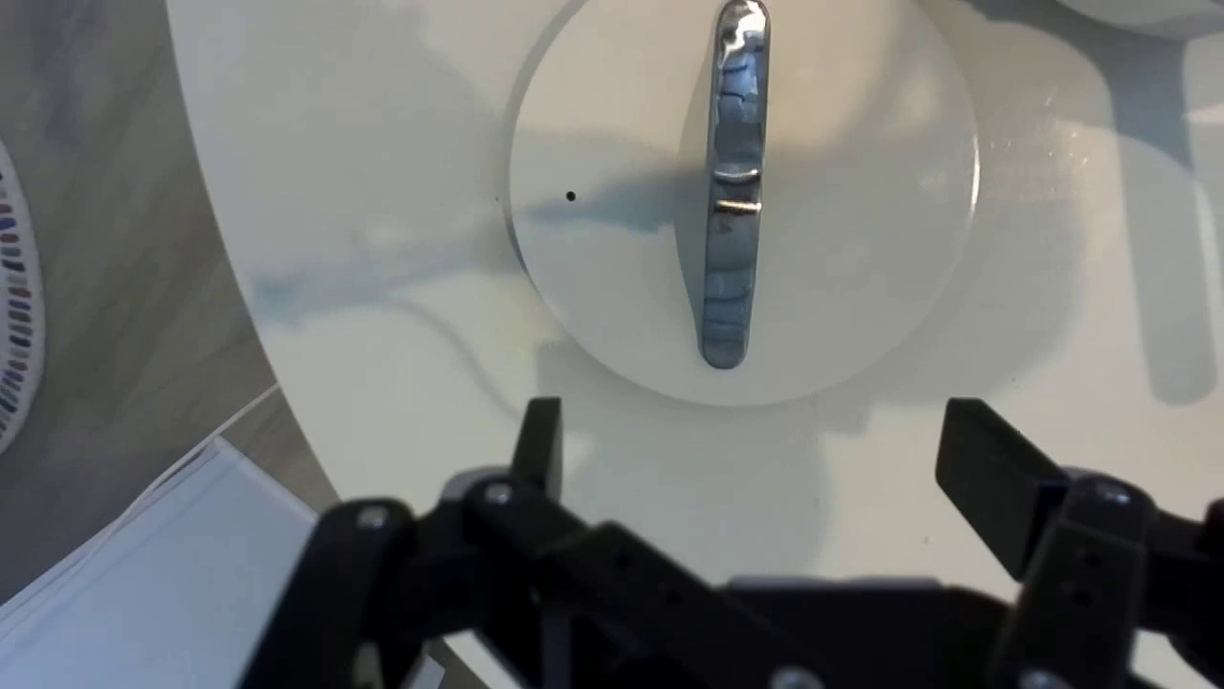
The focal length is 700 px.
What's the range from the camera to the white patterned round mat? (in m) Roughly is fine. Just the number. 1.30
